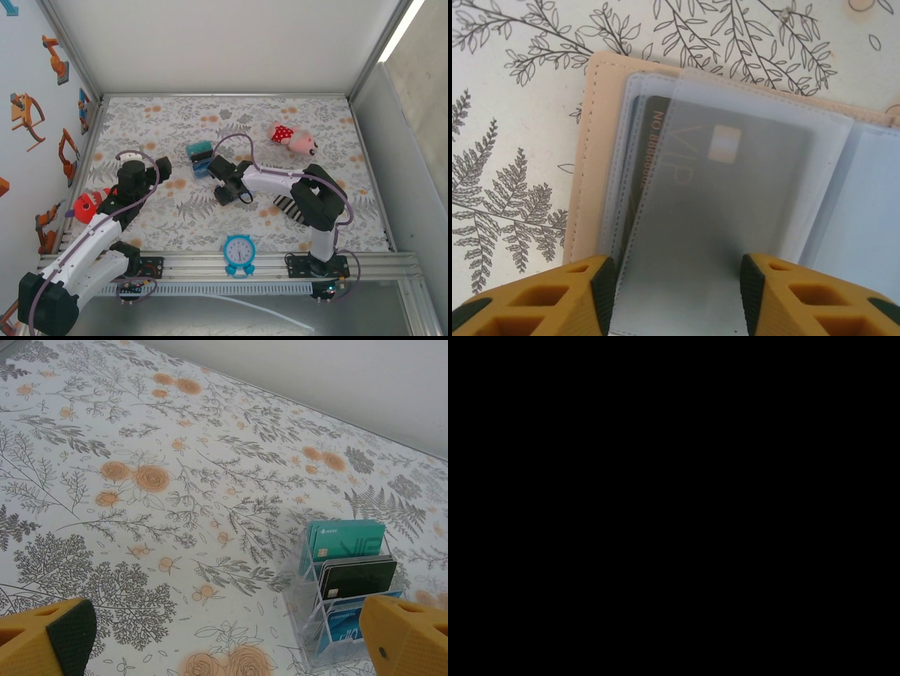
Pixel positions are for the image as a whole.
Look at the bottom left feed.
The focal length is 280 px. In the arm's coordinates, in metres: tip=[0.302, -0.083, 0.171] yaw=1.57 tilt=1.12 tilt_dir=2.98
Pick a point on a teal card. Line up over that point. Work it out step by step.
Teal card: pixel (347, 540)
Spot straight below the gripper: (163, 669)
Gap right in the image ~ 0.158 m
Gap up in the image ~ 0.109 m
Image right, in the arm's axes = (cos(yaw), sin(yaw)) = (cos(1.57), sin(1.57)) = (0.001, 1.000)
Image up, in the arm's axes = (-sin(yaw), cos(yaw)) = (-1.000, 0.001)
Move = gap right * image right + gap up * image up = 0.158 * (0.001, 1.000) + 0.109 * (-1.000, 0.001) = (-0.109, 0.158) m
Target = tip + move = (0.302, -0.083) + (-0.109, 0.158) = (0.193, 0.075) m
Length of the move = sqrt((-0.109)**2 + 0.158**2) = 0.192 m
Lined up before the move (within 0.02 m)? 0.192 >= 0.02, so no
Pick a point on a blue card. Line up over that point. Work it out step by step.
Blue card: pixel (342, 629)
Spot straight below the gripper: (163, 669)
Gap right in the image ~ 0.146 m
Gap up in the image ~ 0.032 m
Image right, in the arm's axes = (cos(yaw), sin(yaw)) = (cos(1.57), sin(1.57)) = (0.001, 1.000)
Image up, in the arm's axes = (-sin(yaw), cos(yaw)) = (-1.000, 0.001)
Move = gap right * image right + gap up * image up = 0.146 * (0.001, 1.000) + 0.032 * (-1.000, 0.001) = (-0.032, 0.146) m
Target = tip + move = (0.302, -0.083) + (-0.032, 0.146) = (0.270, 0.063) m
Length of the move = sqrt((-0.032)**2 + 0.146**2) = 0.149 m
Lined up before the move (within 0.02 m)? 0.149 >= 0.02, so no
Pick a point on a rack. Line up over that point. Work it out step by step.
Rack: pixel (302, 601)
Spot straight below the gripper: (163, 669)
Gap right in the image ~ 0.118 m
Gap up in the image ~ 0.057 m
Image right, in the arm's axes = (cos(yaw), sin(yaw)) = (cos(1.57), sin(1.57)) = (0.001, 1.000)
Image up, in the arm's axes = (-sin(yaw), cos(yaw)) = (-1.000, 0.001)
Move = gap right * image right + gap up * image up = 0.118 * (0.001, 1.000) + 0.057 * (-1.000, 0.001) = (-0.057, 0.118) m
Target = tip + move = (0.302, -0.083) + (-0.057, 0.118) = (0.245, 0.035) m
Length of the move = sqrt((-0.057)**2 + 0.118**2) = 0.131 m
Lined up before the move (within 0.02 m)? 0.131 >= 0.02, so no
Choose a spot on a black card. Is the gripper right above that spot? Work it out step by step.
Black card: pixel (358, 575)
Spot straight below the gripper: (163, 669)
Gap right in the image ~ 0.165 m
Gap up in the image ~ 0.077 m
Image right, in the arm's axes = (cos(yaw), sin(yaw)) = (cos(1.57), sin(1.57)) = (0.001, 1.000)
Image up, in the arm's axes = (-sin(yaw), cos(yaw)) = (-1.000, 0.001)
Move = gap right * image right + gap up * image up = 0.165 * (0.001, 1.000) + 0.077 * (-1.000, 0.001) = (-0.077, 0.165) m
Target = tip + move = (0.302, -0.083) + (-0.077, 0.165) = (0.225, 0.082) m
Length of the move = sqrt((-0.077)**2 + 0.165**2) = 0.182 m
Lined up (within 0.02 m)? 0.182 >= 0.02, so no
